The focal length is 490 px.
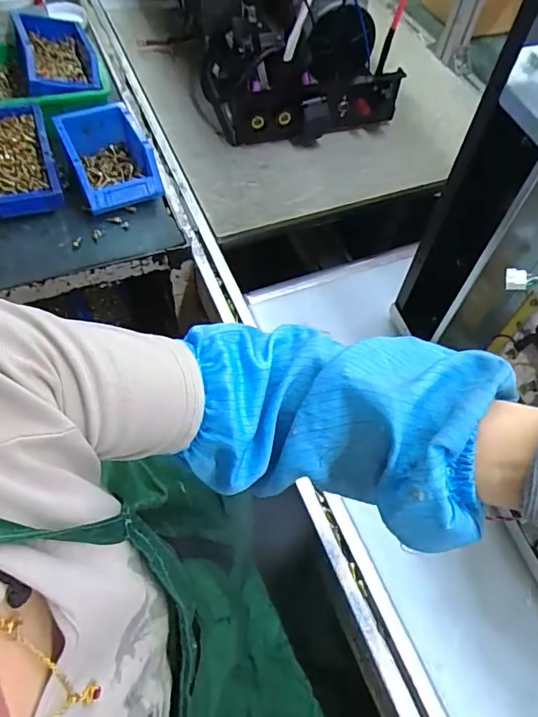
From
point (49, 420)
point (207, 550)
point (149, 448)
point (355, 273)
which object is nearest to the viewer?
point (49, 420)

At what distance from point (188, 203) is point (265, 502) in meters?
0.452

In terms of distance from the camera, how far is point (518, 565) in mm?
513

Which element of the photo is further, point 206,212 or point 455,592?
point 206,212

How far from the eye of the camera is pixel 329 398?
28.1 cm

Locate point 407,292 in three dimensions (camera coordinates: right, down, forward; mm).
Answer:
(177, -84, 623)

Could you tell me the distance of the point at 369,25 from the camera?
82.4 cm

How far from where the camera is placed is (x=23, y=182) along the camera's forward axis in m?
0.648

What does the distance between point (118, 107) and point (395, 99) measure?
1.575 ft

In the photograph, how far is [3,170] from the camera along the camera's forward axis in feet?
2.126

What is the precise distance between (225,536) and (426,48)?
3.542ft

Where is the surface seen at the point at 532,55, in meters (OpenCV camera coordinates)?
(0.211, -0.243, 0.391)

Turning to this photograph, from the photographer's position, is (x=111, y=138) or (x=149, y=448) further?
(x=111, y=138)

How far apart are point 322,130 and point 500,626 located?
74.6 cm

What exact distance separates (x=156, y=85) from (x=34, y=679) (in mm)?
926

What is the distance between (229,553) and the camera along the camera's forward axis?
619mm

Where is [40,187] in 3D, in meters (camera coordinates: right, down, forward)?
(-0.306, -0.230, 0.654)

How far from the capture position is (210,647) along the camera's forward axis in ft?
1.653

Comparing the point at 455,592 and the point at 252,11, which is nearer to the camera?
the point at 455,592

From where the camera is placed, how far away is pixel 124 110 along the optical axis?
699mm

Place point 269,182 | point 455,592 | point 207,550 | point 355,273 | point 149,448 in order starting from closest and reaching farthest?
1. point 149,448
2. point 455,592
3. point 207,550
4. point 355,273
5. point 269,182

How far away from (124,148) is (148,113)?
0.167 meters

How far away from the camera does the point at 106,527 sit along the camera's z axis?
0.843ft
